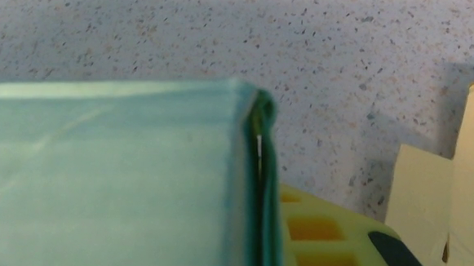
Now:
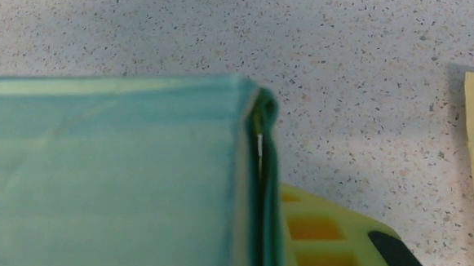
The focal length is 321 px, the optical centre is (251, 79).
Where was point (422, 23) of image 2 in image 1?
[366, 67]
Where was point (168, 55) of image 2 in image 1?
[47, 37]
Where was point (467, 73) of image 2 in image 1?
[404, 150]
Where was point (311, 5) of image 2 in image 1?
[239, 13]
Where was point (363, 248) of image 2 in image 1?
on the gripper
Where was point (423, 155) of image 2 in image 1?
hidden
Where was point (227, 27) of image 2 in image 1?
[129, 18]
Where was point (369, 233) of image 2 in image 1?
on the gripper
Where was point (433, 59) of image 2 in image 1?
[369, 117]
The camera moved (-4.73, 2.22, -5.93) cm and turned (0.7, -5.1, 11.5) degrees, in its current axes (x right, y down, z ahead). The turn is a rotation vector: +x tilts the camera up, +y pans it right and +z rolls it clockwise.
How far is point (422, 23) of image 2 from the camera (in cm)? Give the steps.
Same point in image 1: (366, 67)
Lens distortion: small
Corrected for the turn = (366, 67) rotated by (-0.7, 5.1, -11.5) degrees = (395, 44)
Parallax in x = 395 - 422 = -27 px
Pixels from centre = 395 - 251 = 144 px
Depth = (focal length · move right - pixels from centre · move ahead) / parallax = (321 · (-4.73) - 144 · (-5.93)) / (-27) = (-1518.33 - (-853.92)) / (-27) = -664.41 / (-27) = 24.6 cm
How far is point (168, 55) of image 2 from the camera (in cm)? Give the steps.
Same point in image 1: (47, 37)
Lens distortion: small
Corrected for the turn = (47, 37) rotated by (-0.7, 5.1, -11.5) degrees = (81, 80)
Parallax in x = 81 - 168 = -87 px
Pixels from centre = 81 - 251 = -170 px
Depth = (focal length · move right - pixels from centre · move ahead) / parallax = (321 · (-4.73) - (-170) · (-5.93)) / (-87) = (-1518.33 - 1008.1) / (-87) = -2526.43 / (-87) = 29.0 cm
